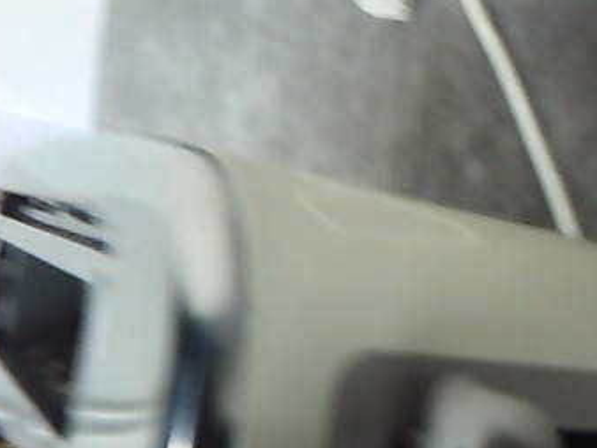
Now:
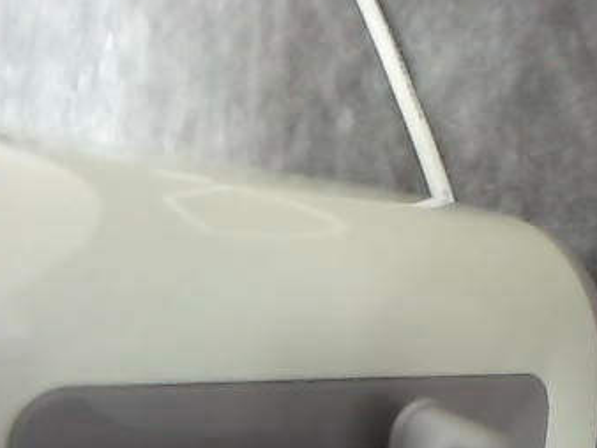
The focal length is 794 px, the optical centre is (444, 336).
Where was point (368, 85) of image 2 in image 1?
[500, 143]
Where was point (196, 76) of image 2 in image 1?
[325, 132]
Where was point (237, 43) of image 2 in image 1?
[369, 104]
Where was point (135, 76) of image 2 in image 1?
[259, 131]
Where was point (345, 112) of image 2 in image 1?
[475, 165]
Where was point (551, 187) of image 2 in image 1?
out of view
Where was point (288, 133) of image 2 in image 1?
[416, 182]
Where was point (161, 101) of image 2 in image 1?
[285, 153]
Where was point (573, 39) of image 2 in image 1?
out of view
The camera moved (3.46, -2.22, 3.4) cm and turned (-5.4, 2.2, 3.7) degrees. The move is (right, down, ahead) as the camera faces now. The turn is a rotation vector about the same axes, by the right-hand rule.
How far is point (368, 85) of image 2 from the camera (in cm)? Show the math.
Match in image 1: (500, 143)
Lens distortion: small
With the camera's turn undone = (500, 143) rotated by (5.4, -2.2, -3.7) degrees = (455, 60)
Parallax in x = 455 - 368 = 87 px
Pixels from centre = 455 - 444 = 11 px
Depth = (focal length · move right - pixels from centre · move ahead) / parallax = (794 · 3.46 - 11 · 3.4) / 87 = (2747.24 - 37.4) / 87 = 2709.84 / 87 = 31.1 cm
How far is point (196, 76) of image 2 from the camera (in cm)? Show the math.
Match in image 1: (325, 132)
Lens distortion: small
With the camera's turn undone = (325, 132) rotated by (5.4, -2.2, -3.7) degrees = (274, 58)
Parallax in x = 274 - 196 = 78 px
Pixels from centre = 274 - 444 = -170 px
Depth = (focal length · move right - pixels from centre · move ahead) / parallax = (794 · 3.46 - (-170) · 3.4) / 78 = (2747.24 - (-578)) / 78 = 3325.24 / 78 = 42.6 cm
